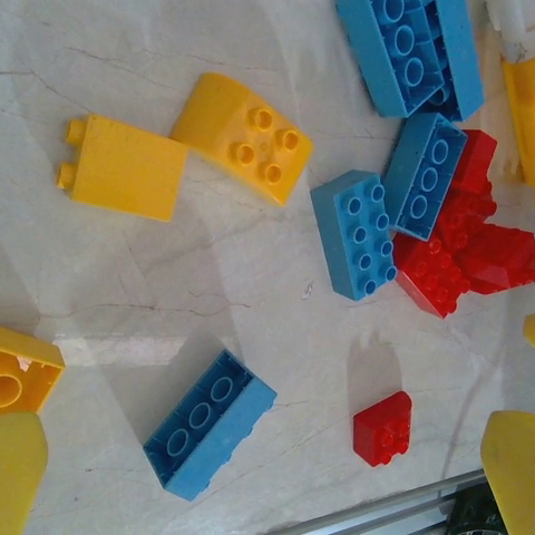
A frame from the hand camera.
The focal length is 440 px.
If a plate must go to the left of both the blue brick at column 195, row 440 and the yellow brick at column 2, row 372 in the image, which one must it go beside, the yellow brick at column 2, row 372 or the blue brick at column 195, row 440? the yellow brick
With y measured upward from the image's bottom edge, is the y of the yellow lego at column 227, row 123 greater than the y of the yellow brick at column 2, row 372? yes
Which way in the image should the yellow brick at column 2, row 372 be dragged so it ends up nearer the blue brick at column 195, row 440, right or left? right
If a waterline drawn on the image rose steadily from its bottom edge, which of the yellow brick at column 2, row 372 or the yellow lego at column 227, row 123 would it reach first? the yellow brick
